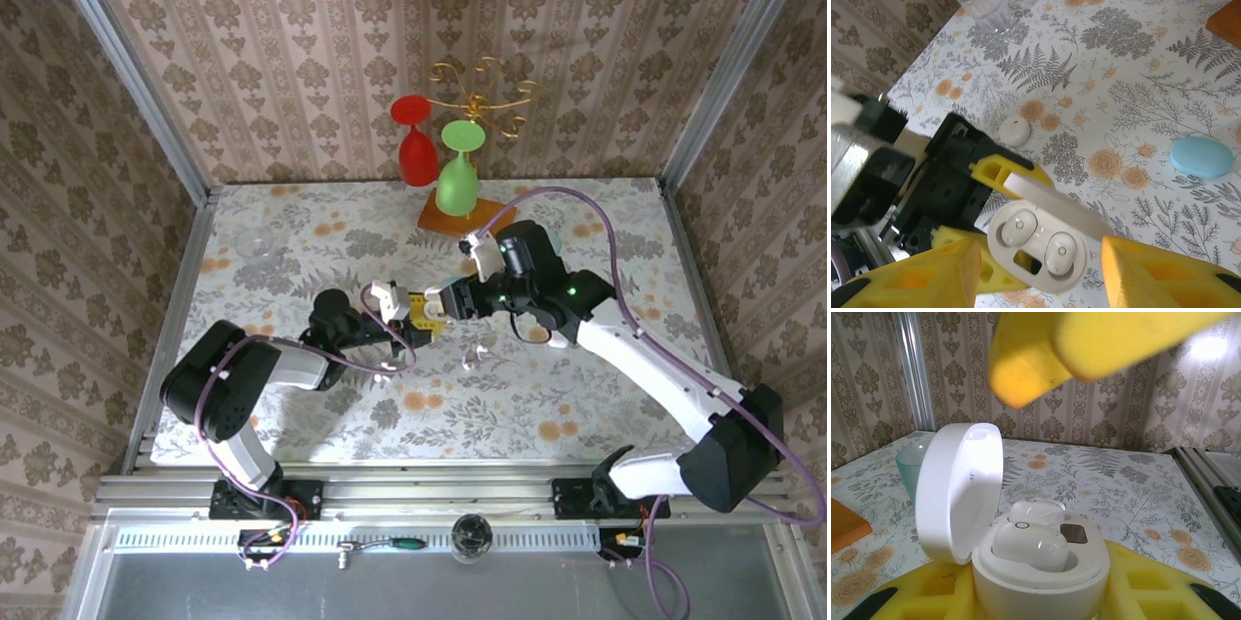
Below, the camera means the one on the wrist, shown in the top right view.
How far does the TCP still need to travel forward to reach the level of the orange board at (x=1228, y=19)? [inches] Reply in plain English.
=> Counting only the direction the gripper points, the orange board at (x=1228, y=19) is ahead of the jaw tips by 11.6 in.
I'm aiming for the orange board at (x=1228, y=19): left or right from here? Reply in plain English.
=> The lateral correction needed for the orange board at (x=1228, y=19) is to the right.
